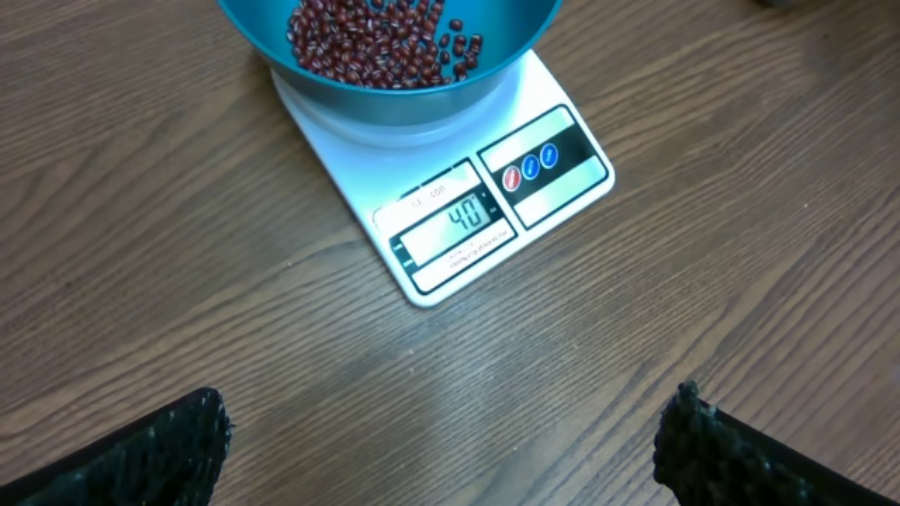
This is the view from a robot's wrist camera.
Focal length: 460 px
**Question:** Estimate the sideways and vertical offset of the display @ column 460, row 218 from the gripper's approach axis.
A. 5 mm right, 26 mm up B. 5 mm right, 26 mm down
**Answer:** B. 5 mm right, 26 mm down

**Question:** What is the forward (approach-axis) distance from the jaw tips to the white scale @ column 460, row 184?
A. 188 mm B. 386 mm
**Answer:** A. 188 mm

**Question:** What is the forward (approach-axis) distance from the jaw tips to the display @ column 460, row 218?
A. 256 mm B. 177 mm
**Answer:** B. 177 mm

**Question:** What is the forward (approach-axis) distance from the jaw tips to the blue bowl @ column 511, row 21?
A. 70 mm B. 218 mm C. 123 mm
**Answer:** B. 218 mm

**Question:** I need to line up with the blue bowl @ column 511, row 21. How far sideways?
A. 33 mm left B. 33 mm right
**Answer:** B. 33 mm right

